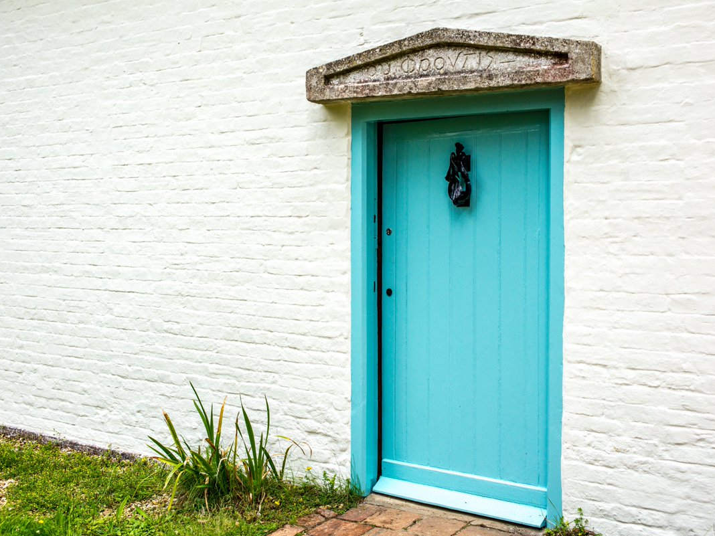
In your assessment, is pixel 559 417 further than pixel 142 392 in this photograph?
No

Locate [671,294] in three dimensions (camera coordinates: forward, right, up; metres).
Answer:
(3.49, 1.43, -0.12)

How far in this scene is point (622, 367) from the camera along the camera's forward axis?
11.9 ft

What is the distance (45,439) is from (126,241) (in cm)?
167

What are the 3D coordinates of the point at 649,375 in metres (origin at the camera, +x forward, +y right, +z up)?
(3.55, 1.36, -0.50)

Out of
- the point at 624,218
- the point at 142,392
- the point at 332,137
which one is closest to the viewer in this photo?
the point at 624,218

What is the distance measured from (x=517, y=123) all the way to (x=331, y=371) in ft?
5.69

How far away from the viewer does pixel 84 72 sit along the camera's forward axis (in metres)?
5.36

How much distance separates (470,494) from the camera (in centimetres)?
422

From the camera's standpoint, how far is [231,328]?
189 inches

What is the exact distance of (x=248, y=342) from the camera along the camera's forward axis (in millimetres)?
4744

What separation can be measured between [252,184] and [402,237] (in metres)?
0.99

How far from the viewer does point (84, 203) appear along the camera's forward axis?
5.40 meters

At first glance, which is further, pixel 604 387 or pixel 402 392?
pixel 402 392

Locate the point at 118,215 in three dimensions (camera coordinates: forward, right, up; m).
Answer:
(5.24, -1.63, 0.36)

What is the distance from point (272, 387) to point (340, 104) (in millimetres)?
1734

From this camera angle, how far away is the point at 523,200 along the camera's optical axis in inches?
157

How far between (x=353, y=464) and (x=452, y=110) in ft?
6.75

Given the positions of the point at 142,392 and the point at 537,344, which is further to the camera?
the point at 142,392

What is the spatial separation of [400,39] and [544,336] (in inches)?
67.5

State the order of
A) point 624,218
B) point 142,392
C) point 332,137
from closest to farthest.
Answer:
point 624,218, point 332,137, point 142,392

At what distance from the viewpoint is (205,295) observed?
490cm

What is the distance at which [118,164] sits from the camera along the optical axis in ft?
17.1
